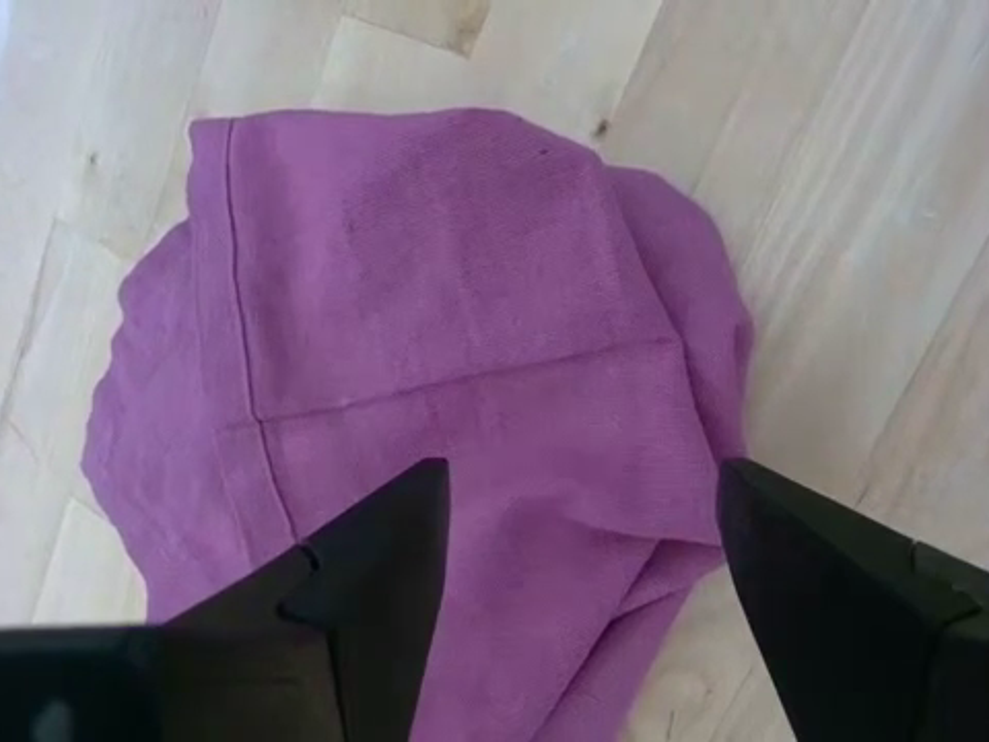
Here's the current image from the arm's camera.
Horizontal alignment with the magenta cloth at pixel (464, 351) requires moving which way, left or right? Tell me briefly.

Left, as far as I can tell.

How far forward, along the gripper's axis, is the magenta cloth at pixel (464, 351) from the tips of the jaws (inches)? Tell me briefly.

Something like 2.4 inches.

From the gripper's perspective, how far above or below its aim is the magenta cloth at pixel (464, 351) (inches)? Answer in a sentence.

Moving 0.2 inches up aligns it.

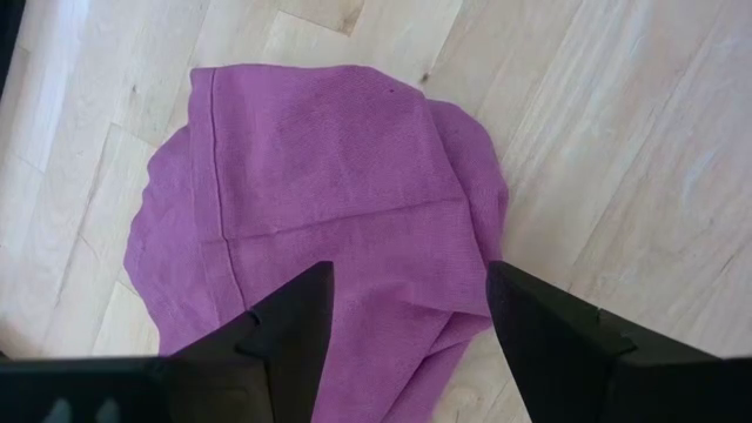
Horizontal alignment with the magenta cloth at pixel (330, 200) requires moving which way, left or right? Tell me briefly.

Left, as far as I can tell.

How far forward, along the gripper's axis, is the magenta cloth at pixel (330, 200) from the tips of the jaws (inches)? Tell me briefly.

Something like 2.4 inches.

From the gripper's perspective, how far above or below its aim is the magenta cloth at pixel (330, 200) (inches)? Answer in a sentence.

Moving 0.2 inches up aligns it.

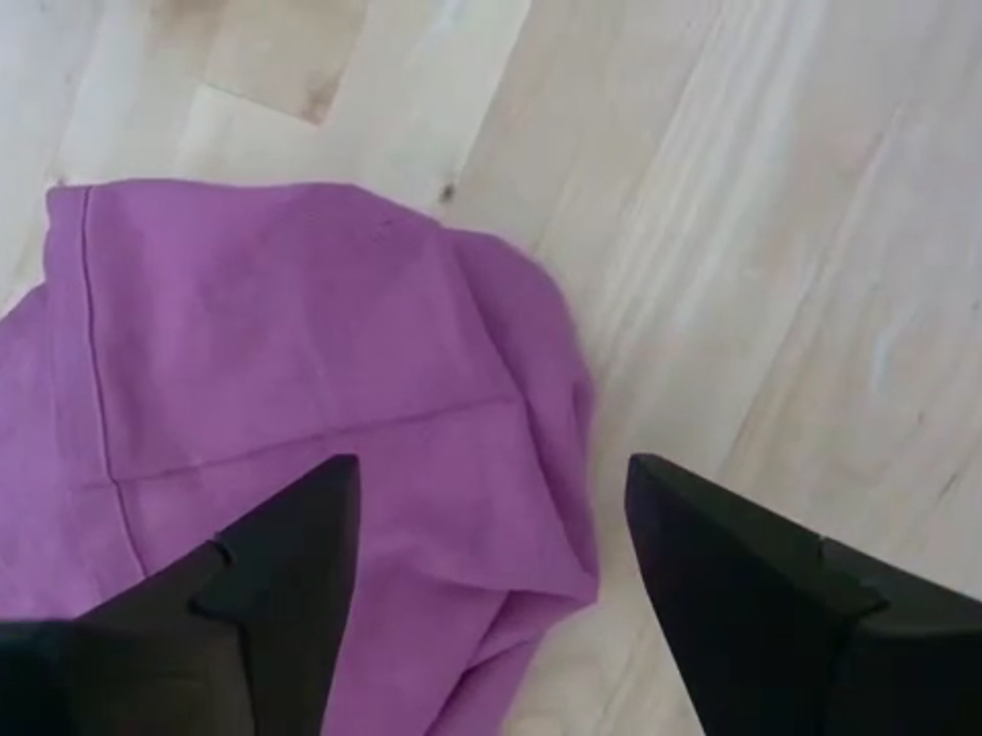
Horizontal alignment with the magenta cloth at pixel (271, 409) requires moving which way, left or right? Tell me briefly.

Left, as far as I can tell.

How far forward, along the gripper's axis, is the magenta cloth at pixel (271, 409) from the tips of the jaws (inches)? Tell me briefly.

Something like 2.4 inches.

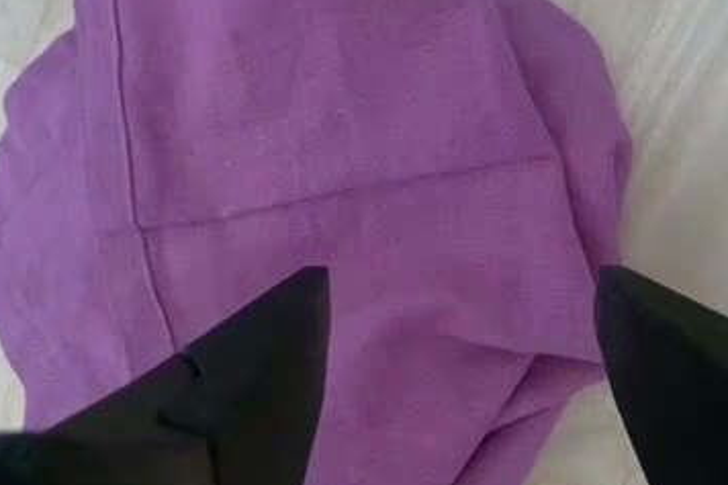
Horizontal alignment with the magenta cloth at pixel (301, 162) requires moving which way, left or right? Tell me briefly.

Left, as far as I can tell.

How far forward, along the gripper's axis, is the magenta cloth at pixel (301, 162) from the tips of the jaws (inches)? Tell me briefly.

Something like 2.4 inches.

